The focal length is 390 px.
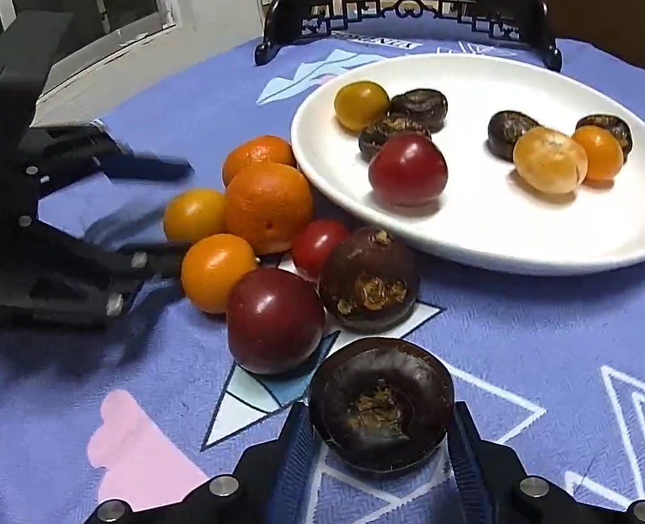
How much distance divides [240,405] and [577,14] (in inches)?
49.27

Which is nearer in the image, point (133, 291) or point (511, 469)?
point (511, 469)

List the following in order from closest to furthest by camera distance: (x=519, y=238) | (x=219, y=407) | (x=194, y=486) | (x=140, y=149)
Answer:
(x=194, y=486) → (x=219, y=407) → (x=519, y=238) → (x=140, y=149)

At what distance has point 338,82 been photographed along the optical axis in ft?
0.905

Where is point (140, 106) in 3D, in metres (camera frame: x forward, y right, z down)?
(0.432, -0.234, -0.201)

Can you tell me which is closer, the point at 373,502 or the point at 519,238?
the point at 373,502

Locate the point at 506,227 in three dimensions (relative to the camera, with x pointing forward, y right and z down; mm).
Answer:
(185, 93, -20)

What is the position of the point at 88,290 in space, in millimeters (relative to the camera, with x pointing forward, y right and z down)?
(143, -99, 8)

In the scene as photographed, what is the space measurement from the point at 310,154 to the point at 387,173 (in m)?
0.051

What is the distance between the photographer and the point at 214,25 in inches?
48.24

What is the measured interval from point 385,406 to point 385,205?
12.2 centimetres

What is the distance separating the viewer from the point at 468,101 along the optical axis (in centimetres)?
28.7

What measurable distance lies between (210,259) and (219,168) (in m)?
0.132

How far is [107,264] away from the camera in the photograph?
0.153m

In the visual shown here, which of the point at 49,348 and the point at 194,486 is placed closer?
the point at 194,486

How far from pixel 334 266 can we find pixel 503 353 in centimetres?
7.7

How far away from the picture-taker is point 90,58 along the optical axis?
102.9 cm

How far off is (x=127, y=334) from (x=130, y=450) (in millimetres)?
64

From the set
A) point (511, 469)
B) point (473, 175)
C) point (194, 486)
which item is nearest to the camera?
point (511, 469)

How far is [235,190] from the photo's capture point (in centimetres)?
18.7

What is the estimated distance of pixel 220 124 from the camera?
1.118ft

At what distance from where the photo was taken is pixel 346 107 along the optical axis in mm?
249

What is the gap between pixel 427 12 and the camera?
0.445 meters
